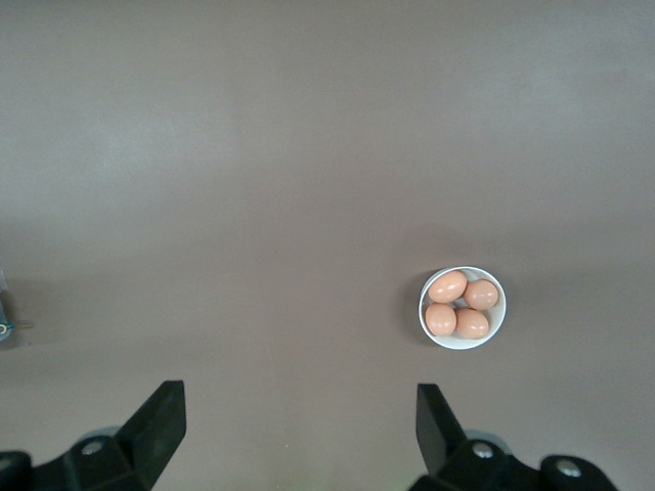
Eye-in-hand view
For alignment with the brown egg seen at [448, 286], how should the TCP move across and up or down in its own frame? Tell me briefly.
Shift 17.5 cm right and 3.7 cm down.
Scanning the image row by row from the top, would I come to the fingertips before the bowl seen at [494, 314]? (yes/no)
No.
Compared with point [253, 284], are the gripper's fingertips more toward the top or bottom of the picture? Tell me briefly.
The gripper's fingertips are closer to the bottom edge than point [253, 284].
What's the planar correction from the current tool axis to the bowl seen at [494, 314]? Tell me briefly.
It's 23.9 cm right and 7.5 cm down.
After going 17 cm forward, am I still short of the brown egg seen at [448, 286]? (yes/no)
yes
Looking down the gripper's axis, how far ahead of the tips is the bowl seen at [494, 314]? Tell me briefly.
That'd be 36.6 cm.
